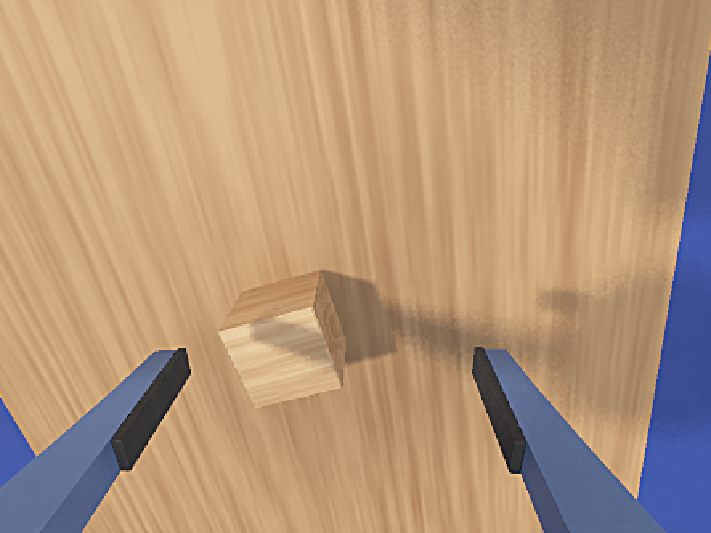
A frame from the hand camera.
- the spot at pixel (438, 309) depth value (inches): 6.6
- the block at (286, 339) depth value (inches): 5.4
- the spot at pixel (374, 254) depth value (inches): 6.3
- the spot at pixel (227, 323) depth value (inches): 5.5
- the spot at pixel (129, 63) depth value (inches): 5.4
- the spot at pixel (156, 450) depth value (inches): 7.7
